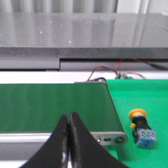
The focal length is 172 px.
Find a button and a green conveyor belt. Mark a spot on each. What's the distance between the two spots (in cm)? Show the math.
Button: at (141, 127), depth ~ 33.5 cm
Green conveyor belt: at (30, 106), depth ~ 33.2 cm
Gap across the image ~ 21.7 cm
Depth gap = 33.5 - 33.2 = 0.3 cm
Distance = sqrt(gap across the image**2 + depth gap**2) = sqrt(21.7**2 + 0.3**2) = 21.7 cm
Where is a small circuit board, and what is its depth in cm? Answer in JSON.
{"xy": [119, 75], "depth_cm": 55.4}
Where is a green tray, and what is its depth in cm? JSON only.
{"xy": [159, 101], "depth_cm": 45.3}
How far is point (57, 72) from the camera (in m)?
0.591
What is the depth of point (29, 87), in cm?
38.9
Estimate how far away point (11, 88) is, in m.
0.385
